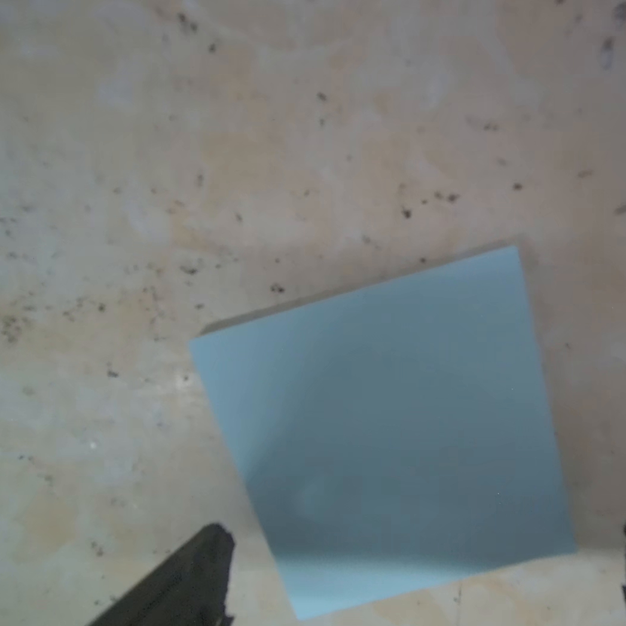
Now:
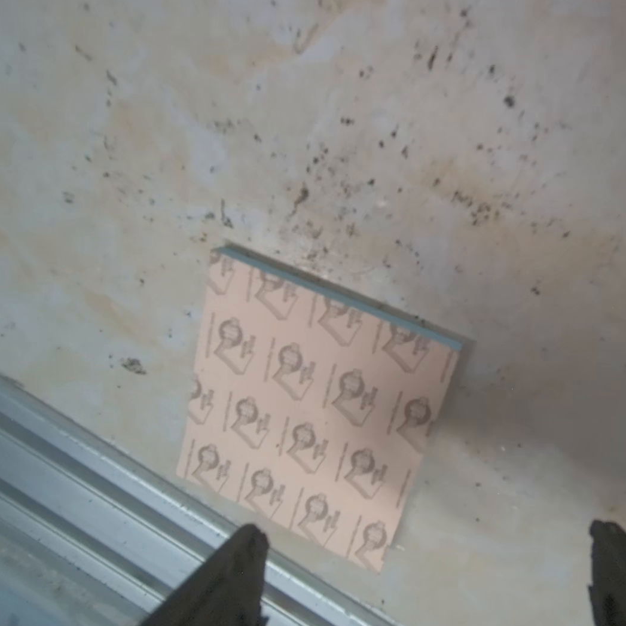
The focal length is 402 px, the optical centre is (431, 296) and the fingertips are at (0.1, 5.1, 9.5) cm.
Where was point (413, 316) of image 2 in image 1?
[17, 456]
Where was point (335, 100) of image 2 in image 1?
out of view
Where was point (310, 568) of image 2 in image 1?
out of view
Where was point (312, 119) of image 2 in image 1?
out of view
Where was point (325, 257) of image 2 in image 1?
out of view
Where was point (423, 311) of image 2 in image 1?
[24, 447]
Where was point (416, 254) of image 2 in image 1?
out of view
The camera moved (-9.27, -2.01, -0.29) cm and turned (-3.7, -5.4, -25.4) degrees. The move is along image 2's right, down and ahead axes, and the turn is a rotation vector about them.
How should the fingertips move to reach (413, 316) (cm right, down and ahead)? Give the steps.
Same point in image 1: (17, 456)
Lens distortion: small
Without the rotation = (17, 456) rotated by (3.7, 5.4, 25.4) degrees = (71, 250)
Shift in x = 71 - 413 = -342 px
Pixels from centre = 71 - 431 = -360 px
Depth = (focal length * move right - pixels from centre * move ahead) / shift = (402 * (-9.27) - (-360) * (-0.29)) / (-342) = (-3726.54 - 104.4) / (-342) = -3830.94 / (-342) = 11.2 cm
Right of the camera = (x - centre x) * depth / focal length = (413 - 431) * 11.2 / 402 = -0.5 cm
Down from the camera = (y - centre y) * depth / focal length = (316 - 296) * 11.2 / 402 = 0.6 cm
From the fingertips = (right, down, depth) - fingertips = (-0.5, 0.6, 11.2) - (0.1, 5.1, 9.5) = (-0.6, -4.5, 1.7) cm
Between the fingers? no
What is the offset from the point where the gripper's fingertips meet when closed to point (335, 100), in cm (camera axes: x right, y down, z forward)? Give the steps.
Same point in image 1: out of view, so can't triangulate
Estimated depth ≈ 10.2 cm
Right of the camera ≈ -2.4 cm
Down from the camera ≈ -4.7 cm
From the fingertips = (right, down, depth) - fingertips = (-2.4, -4.7, 10.2) - (0.1, 5.1, 9.5) = (-2.5, -9.8, 0.7) cm
Between the fingers? no
